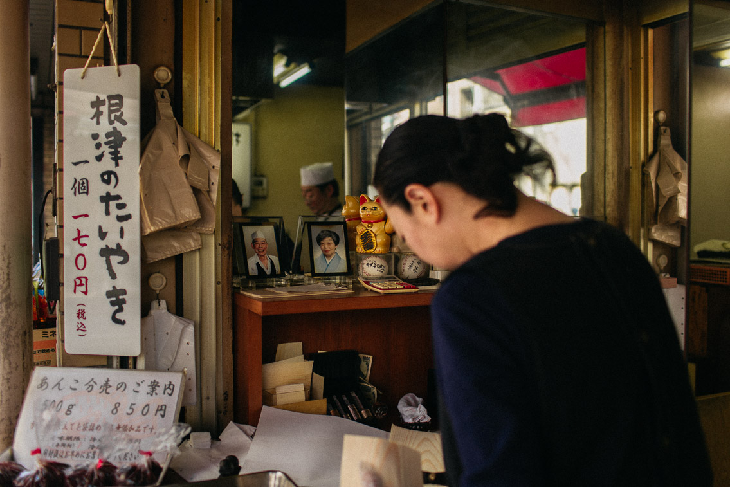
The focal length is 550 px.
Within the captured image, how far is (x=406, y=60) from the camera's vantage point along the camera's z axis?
325 centimetres

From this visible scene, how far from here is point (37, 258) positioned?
522 centimetres

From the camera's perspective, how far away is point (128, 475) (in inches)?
51.7

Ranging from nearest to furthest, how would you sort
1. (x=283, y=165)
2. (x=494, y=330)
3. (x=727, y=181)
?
(x=494, y=330) → (x=727, y=181) → (x=283, y=165)

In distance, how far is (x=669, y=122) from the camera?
261 centimetres

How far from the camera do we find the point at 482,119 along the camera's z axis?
87 centimetres

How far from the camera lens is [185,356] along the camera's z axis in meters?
1.72

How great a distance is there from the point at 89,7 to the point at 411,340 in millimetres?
1546

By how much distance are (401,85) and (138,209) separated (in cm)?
220

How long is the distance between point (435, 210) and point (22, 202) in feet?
4.51

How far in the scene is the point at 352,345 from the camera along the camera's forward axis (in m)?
1.98

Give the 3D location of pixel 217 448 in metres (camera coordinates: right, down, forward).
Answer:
(-0.44, 0.61, 1.62)

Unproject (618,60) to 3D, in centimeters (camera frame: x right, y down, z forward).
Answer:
(123, -89, 265)

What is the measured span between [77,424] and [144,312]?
1.27 feet

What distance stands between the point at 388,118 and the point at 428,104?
0.69 m

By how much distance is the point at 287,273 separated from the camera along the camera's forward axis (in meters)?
2.01

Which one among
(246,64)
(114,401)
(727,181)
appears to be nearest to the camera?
(114,401)

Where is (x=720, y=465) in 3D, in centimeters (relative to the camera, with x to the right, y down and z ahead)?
(155, 97, 238)

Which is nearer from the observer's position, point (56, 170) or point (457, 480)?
point (457, 480)

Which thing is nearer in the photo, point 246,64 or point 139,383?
point 139,383

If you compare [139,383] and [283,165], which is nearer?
[139,383]

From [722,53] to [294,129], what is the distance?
324 centimetres

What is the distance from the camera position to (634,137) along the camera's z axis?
2.61 meters
